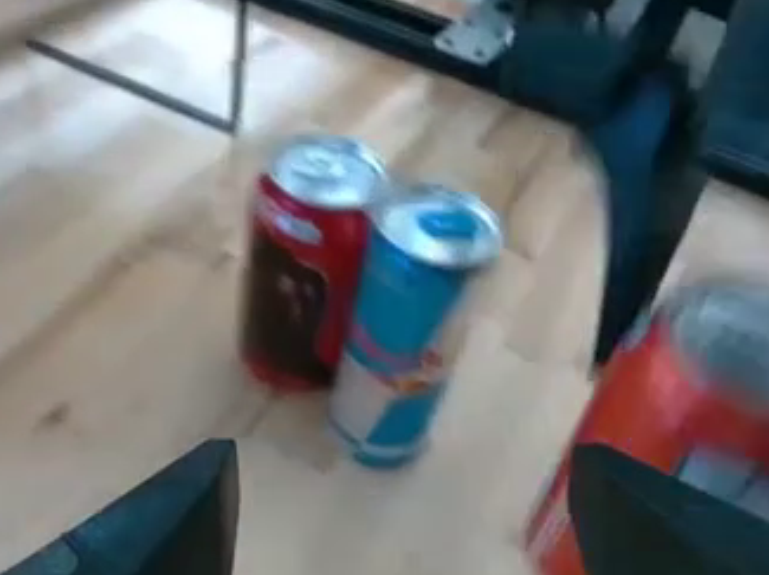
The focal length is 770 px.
Input: How far to go forward till I'm level with the red can at 720,382, in inches?
Output: The red can at 720,382 is 3.6 inches ahead.
Input: distance left right from fingers to the red can at 720,382, in inches?
Output: It comes to 3.6 inches right.
